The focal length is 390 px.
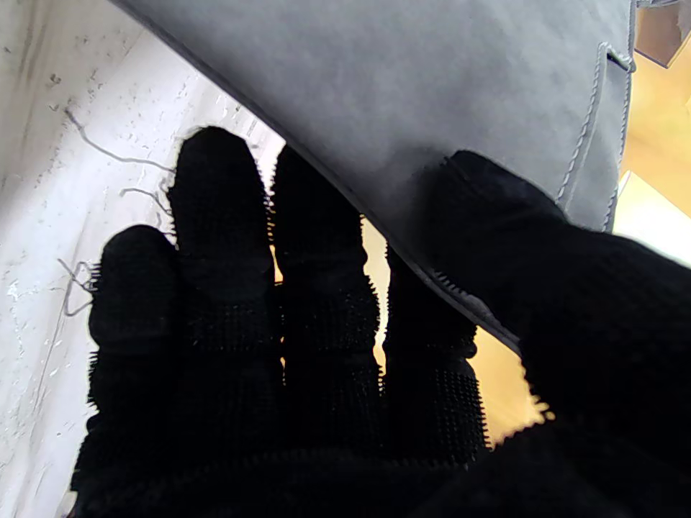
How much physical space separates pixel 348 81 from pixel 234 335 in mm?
67

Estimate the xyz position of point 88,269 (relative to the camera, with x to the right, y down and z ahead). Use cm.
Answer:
(-14.5, 0.6, 21.6)

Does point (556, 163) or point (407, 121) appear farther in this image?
point (556, 163)

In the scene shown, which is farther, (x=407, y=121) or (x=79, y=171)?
(x=79, y=171)

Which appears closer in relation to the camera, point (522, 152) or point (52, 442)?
point (522, 152)

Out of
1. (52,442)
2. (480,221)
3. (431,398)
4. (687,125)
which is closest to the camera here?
(480,221)

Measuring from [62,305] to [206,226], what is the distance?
0.18 metres

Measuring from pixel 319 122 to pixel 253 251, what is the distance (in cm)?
3.5

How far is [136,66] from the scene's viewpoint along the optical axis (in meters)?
0.16

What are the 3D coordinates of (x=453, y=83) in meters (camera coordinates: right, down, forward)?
(0.030, -0.049, 0.111)

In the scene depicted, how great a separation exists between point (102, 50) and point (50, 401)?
0.814ft

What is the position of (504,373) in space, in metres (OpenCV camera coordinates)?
(0.211, 0.152, 0.532)

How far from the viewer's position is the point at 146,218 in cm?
24.3

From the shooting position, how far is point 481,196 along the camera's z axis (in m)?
0.09

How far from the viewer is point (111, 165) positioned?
0.18 meters

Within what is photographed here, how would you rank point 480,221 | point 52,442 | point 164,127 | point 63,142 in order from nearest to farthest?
point 480,221, point 63,142, point 164,127, point 52,442

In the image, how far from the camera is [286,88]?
0.09m

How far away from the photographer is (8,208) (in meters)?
0.14

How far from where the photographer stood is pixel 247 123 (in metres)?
0.30

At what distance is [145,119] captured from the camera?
0.615 ft

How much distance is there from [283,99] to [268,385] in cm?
6.7

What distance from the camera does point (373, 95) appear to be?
10.0cm

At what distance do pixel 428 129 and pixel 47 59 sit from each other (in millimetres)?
124
